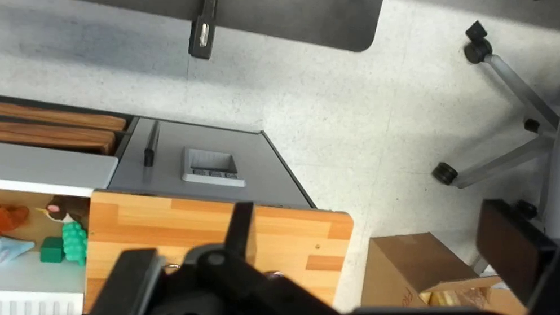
How far into the scene is point (120, 50), counting from the camera? Reply in plain English. -> 105 centimeters or so.
Which is closer to the camera if you compare point (343, 198) and point (50, 313)? Reply in plain English. -> Going with point (50, 313).
Depth to point (361, 57), please. Reply in plain English. -> 116 centimeters from the camera.
Point (134, 72) is it farther from camera than point (321, 270)? -> yes
Could you work out the distance between point (343, 198) and point (321, 270)? Reply in plain English. -> ~63 centimeters
